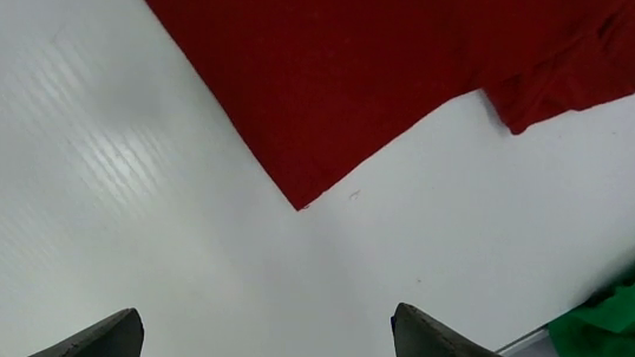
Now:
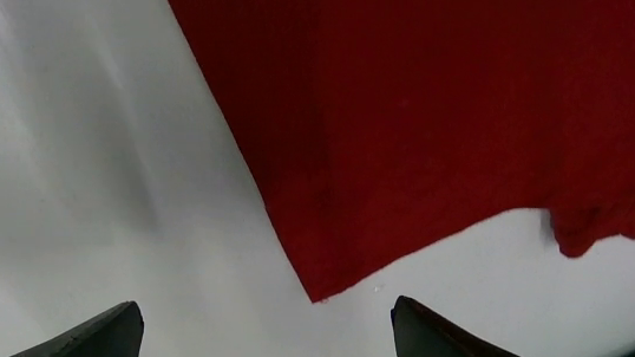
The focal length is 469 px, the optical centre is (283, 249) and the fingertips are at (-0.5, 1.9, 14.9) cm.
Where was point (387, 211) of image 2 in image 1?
[335, 113]
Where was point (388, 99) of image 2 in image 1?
[303, 14]
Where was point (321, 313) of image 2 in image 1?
[306, 218]
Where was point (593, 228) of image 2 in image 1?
[521, 97]
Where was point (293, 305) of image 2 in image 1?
[279, 212]
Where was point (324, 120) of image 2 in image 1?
[257, 40]
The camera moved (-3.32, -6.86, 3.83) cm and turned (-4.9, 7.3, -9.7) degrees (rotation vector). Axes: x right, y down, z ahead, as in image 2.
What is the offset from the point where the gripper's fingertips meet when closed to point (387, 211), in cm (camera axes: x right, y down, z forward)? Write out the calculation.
In image 1: (335, 113)
Lens distortion: small
Without the rotation = (335, 113) rotated by (4.9, -7.3, 9.7) degrees = (302, 76)
Shift in y = 76 − 211 = -135 px
Pixels from centre = 76 − 249 = -173 px
Depth = (focal length × move down − pixels from centre × move ahead) ÷ shift = (469 × (-6.86) − (-173) × 3.83) ÷ (-135) = (-3217.34 − (-662.59)) ÷ (-135) = -2554.75 ÷ (-135) = 18.9 cm
Right of the camera = (x − centre x) × depth ÷ focal length = (387 − 283) × 18.9 ÷ 469 = 4.2 cm
Down from the camera = (y − centre y) × depth ÷ focal length = (211 − 249) × 18.9 ÷ 469 = -1.5 cm
Offset = (right, down, depth) − fingertips = (4.2, -1.5, 18.9) − (-0.5, 1.9, 14.9) = (4.7, -3.4, 4.0) cm
Is that point where the fingertips would close? no
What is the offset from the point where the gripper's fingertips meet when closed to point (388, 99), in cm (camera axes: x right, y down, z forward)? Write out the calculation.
In image 1: (303, 14)
Lens distortion: small
Without the rotation = (303, 14) rotated by (4.9, -7.3, 9.7) degrees = (288, -36)
Shift in y = -36 − 99 = -135 px
Pixels from centre = -36 − 249 = -285 px
Depth = (focal length × move down − pixels from centre × move ahead) ÷ shift = (469 × (-6.86) − (-285) × 3.83) ÷ (-135) = (-3217.34 − (-1091.55)) ÷ (-135) = -2125.79 ÷ (-135) = 15.7 cm
Right of the camera = (x − centre x) × depth ÷ focal length = (388 − 283) × 15.7 ÷ 469 = 3.5 cm
Down from the camera = (y − centre y) × depth ÷ focal length = (99 − 249) × 15.7 ÷ 469 = -5.0 cm
Offset = (right, down, depth) − fingertips = (3.5, -5.0, 15.7) − (-0.5, 1.9, 14.9) = (4.0, -6.9, 0.8) cm
Is that point where the fingertips would close? no
